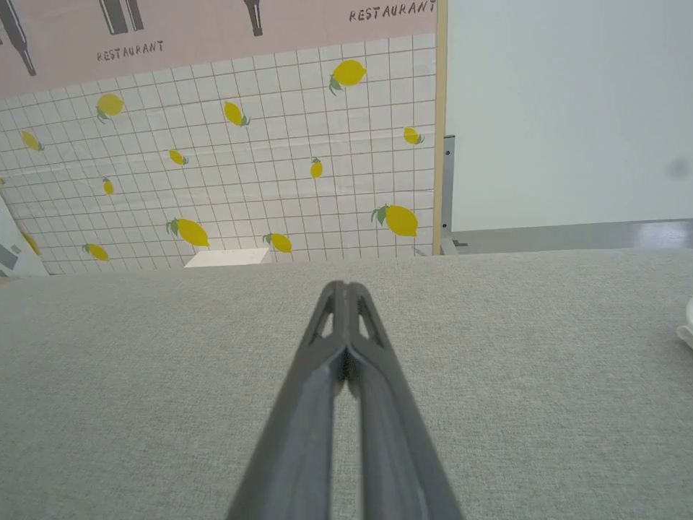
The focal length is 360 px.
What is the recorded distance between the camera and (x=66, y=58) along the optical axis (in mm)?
793

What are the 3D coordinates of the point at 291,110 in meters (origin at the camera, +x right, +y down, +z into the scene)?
(-0.128, -0.347, 0.816)

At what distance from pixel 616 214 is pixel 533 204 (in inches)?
9.68

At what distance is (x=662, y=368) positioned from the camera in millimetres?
249

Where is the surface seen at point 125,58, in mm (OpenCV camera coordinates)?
(-514, -470, 785)

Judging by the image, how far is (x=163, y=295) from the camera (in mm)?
397

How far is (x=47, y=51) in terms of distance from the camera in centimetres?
78.6

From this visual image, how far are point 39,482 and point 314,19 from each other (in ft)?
2.739

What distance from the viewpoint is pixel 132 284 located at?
436mm

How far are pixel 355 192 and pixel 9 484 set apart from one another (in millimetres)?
793

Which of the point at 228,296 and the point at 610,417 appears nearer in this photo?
the point at 610,417

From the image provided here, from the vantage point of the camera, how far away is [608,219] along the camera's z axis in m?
1.063

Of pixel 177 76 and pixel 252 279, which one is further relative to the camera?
pixel 177 76

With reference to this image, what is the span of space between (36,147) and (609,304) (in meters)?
1.283

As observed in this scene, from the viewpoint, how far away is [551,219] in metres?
1.078

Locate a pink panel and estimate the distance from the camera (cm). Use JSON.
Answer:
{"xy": [173, 36], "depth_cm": 75.8}

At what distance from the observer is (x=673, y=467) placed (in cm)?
18.6

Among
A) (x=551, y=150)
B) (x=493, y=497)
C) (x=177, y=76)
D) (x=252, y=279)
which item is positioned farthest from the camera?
(x=551, y=150)
